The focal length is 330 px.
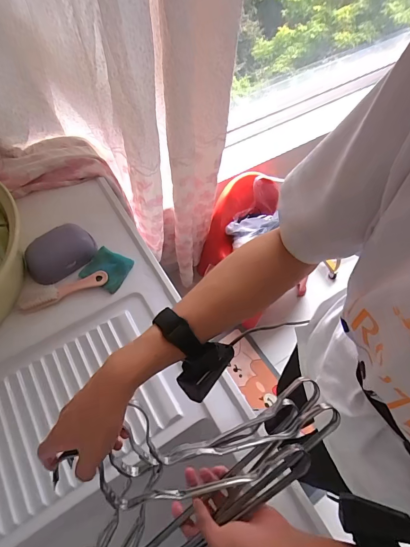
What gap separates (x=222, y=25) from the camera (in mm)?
643

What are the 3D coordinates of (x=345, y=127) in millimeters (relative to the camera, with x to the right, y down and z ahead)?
(129, -135, 304)

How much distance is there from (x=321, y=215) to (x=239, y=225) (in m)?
0.855

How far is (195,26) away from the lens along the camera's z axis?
1.996ft

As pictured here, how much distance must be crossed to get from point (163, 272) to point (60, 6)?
0.501 m

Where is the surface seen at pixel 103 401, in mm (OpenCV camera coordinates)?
(-97, 121, 314)

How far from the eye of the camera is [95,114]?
2.482 ft

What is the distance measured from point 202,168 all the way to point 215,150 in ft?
0.220

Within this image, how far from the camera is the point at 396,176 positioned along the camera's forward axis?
25.5cm

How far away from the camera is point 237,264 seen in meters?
0.376

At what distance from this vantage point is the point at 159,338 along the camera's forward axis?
341 mm

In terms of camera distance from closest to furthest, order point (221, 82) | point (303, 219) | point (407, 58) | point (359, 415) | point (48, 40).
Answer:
point (407, 58) < point (303, 219) < point (359, 415) < point (48, 40) < point (221, 82)

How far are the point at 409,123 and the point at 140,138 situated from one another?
613 mm

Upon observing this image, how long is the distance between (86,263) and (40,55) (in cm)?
43.1

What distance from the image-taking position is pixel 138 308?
612mm

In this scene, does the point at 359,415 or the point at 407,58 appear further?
the point at 359,415

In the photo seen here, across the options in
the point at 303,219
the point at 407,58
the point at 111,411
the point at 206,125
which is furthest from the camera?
the point at 206,125

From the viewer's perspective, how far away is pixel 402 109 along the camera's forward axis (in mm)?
251

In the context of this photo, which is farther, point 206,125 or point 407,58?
point 206,125

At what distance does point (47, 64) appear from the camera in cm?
64.9

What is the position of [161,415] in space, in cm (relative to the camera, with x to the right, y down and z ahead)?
(-7.0, 22.5, 53.2)

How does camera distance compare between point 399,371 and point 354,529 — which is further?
point 354,529

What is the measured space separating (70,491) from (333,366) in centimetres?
43.1
